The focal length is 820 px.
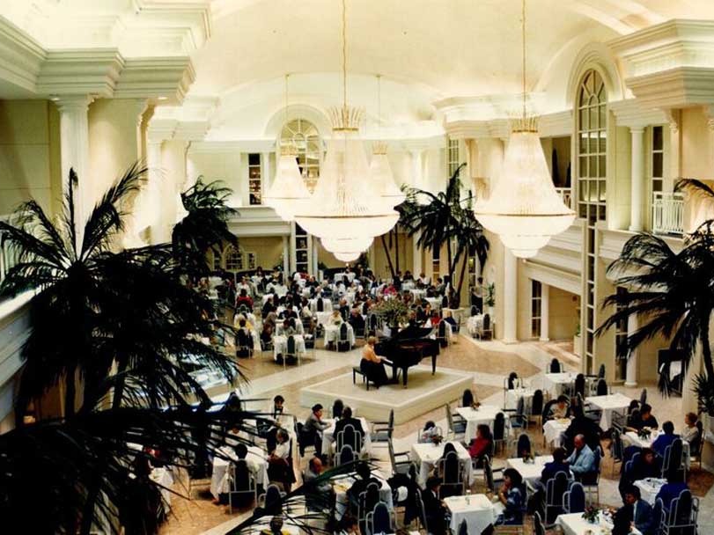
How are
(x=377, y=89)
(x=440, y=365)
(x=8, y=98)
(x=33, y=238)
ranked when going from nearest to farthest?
(x=33, y=238) → (x=8, y=98) → (x=440, y=365) → (x=377, y=89)

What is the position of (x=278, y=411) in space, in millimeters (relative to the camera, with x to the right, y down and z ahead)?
(-1240, 2279, 13002)

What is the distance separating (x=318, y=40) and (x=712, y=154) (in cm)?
1086

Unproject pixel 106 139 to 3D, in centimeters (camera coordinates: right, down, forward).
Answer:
(-297, -152, 975)

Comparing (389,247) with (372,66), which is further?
(389,247)

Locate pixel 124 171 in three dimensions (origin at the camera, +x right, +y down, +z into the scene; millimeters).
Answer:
(-2754, -1142, 9757)

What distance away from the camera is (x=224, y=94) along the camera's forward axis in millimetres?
24352

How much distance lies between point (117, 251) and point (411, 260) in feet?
79.7

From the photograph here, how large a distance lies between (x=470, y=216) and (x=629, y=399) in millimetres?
9387

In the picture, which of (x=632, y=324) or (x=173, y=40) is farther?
(x=632, y=324)

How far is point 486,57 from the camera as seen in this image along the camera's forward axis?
19.3 metres

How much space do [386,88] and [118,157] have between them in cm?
2076

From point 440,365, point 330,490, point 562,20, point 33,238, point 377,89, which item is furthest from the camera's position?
point 377,89

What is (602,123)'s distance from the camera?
17.3m

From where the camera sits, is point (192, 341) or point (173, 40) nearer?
point (192, 341)

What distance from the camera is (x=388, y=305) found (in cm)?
1877

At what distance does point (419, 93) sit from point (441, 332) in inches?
408

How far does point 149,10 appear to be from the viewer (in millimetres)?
10184

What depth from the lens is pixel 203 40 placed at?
11397 mm

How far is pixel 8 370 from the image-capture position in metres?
6.33

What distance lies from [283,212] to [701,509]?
8243 mm

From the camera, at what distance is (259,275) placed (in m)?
30.6

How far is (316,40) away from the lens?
19968 millimetres
